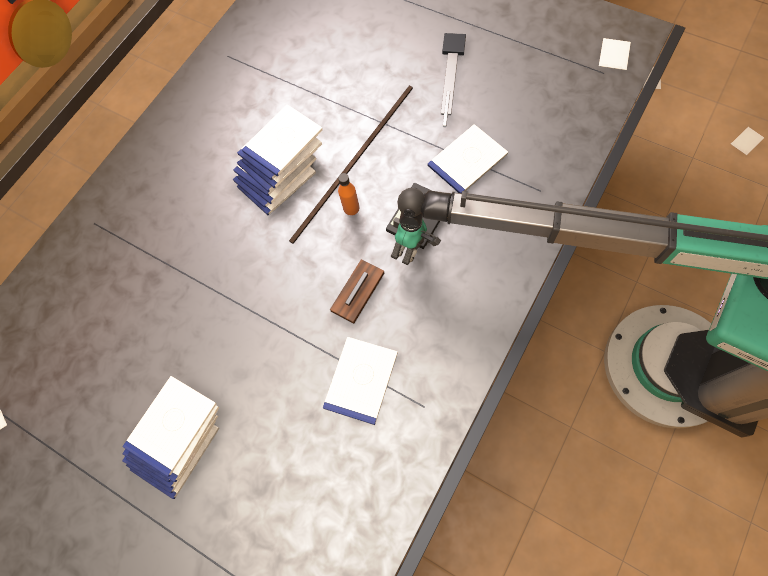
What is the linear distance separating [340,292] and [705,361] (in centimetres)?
139.7

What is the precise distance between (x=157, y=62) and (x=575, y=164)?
90.81 inches

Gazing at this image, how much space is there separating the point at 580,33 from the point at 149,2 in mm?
1548

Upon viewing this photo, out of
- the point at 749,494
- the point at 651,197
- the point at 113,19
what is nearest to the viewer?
the point at 749,494

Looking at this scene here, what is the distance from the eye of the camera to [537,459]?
2.139 meters

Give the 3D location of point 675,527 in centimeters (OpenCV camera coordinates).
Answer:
(104.5, 85.9, 202.4)

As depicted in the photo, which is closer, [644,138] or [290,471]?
[290,471]

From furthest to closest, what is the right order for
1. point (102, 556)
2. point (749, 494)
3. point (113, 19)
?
point (113, 19) → point (749, 494) → point (102, 556)

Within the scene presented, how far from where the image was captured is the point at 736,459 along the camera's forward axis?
6.852 feet

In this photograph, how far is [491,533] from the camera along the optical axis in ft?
6.762

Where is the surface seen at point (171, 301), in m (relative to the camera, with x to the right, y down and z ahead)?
(-0.637, 0.040, 1.693)

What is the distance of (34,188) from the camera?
274.7 cm

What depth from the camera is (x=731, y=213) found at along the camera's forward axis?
243.4 cm

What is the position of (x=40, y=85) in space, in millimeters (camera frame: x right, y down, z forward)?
(-1736, -1023, 2853)

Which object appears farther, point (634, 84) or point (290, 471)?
point (634, 84)

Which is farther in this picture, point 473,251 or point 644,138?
point 644,138

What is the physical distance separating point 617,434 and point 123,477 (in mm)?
1711

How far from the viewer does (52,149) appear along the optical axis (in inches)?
111.10

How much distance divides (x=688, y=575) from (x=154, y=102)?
97.86 inches

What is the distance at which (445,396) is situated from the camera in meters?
1.534

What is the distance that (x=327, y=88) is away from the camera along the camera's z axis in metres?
1.932

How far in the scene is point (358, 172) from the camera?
5.921 feet

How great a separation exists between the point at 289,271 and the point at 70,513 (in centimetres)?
87.2
